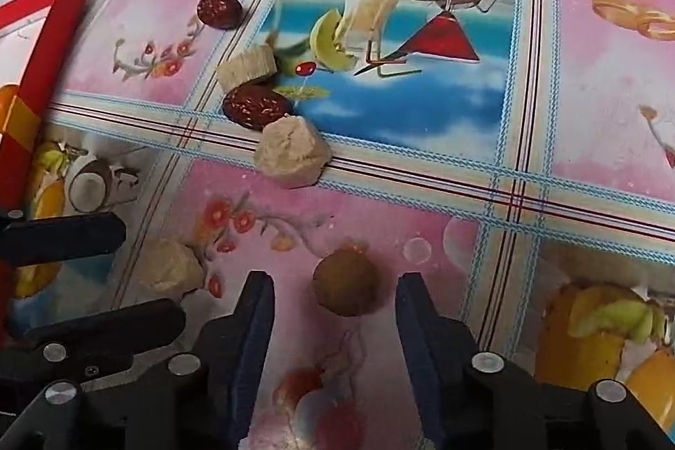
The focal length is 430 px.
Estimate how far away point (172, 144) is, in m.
0.189
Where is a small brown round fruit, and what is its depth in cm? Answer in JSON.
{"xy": [346, 280], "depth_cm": 12.8}
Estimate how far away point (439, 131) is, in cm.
16.0
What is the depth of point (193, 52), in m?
0.212
